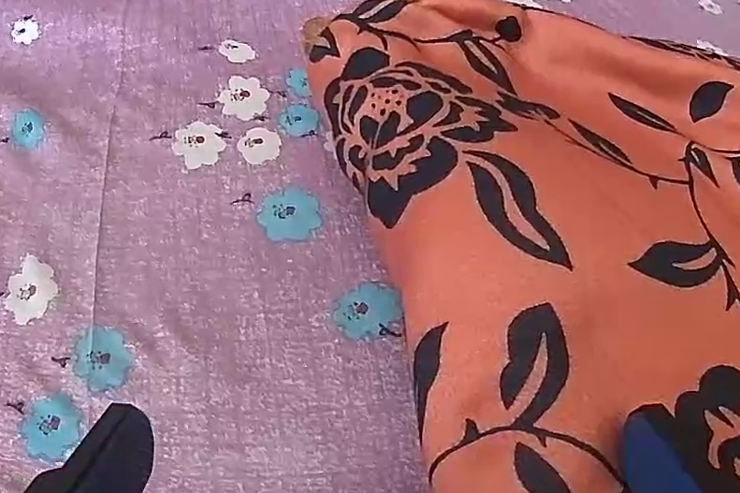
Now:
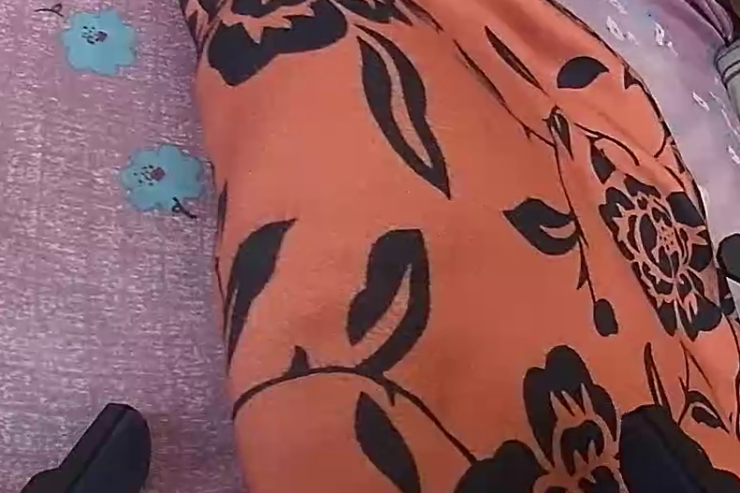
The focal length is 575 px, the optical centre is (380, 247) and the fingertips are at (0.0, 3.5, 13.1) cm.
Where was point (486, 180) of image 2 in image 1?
[605, 242]
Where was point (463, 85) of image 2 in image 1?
[574, 165]
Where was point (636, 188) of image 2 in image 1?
out of view
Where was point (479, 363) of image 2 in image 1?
[623, 399]
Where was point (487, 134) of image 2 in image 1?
[602, 201]
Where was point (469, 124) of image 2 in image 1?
[581, 199]
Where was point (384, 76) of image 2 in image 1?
[495, 186]
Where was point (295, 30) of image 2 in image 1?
[419, 171]
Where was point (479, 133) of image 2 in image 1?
[593, 203]
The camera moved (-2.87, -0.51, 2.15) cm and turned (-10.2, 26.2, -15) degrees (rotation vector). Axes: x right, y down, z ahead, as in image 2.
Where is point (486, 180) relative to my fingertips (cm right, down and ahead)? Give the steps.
Same point in image 1: (605, 242)
Lens distortion: too large to triangulate
Depth by eye ~ 12.0 cm
Right of the camera = (x - centre x) * depth / focal length = (486 - 380) * 12.0 / 575 = 2.2 cm
Down from the camera = (y - centre y) * depth / focal length = (180 - 247) * 12.0 / 575 = -1.4 cm
Offset = (right, down, depth) - fingertips = (2.2, -1.4, 12.0) - (0.0, 3.5, 13.1) = (2.2, -4.9, -1.1) cm
Would the fingertips close on that exact spot? no
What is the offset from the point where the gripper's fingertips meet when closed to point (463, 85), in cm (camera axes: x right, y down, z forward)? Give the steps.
Same point in image 1: (574, 165)
Lens distortion: small
With the camera's turn undone = (574, 165) rotated by (10.2, -26.2, 15) degrees = (336, 82)
Parallax in x = 336 - 463 = -127 px
Pixels from centre = 336 - 380 = -44 px
Depth = (focal length * move right - pixels from centre * move ahead) / parallax = (575 * (-2.87) - (-44) * 2.15) / (-127) = (-1650.25 - (-94.6)) / (-127) = -1555.65 / (-127) = 12.2 cm
Right of the camera ~ 1.9 cm
Down from the camera ~ -3.6 cm
Offset = (right, down, depth) - fingertips = (1.9, -3.6, 12.2) - (0.0, 3.5, 13.1) = (1.9, -7.1, -0.9) cm
Would the fingertips close on that exact spot? no
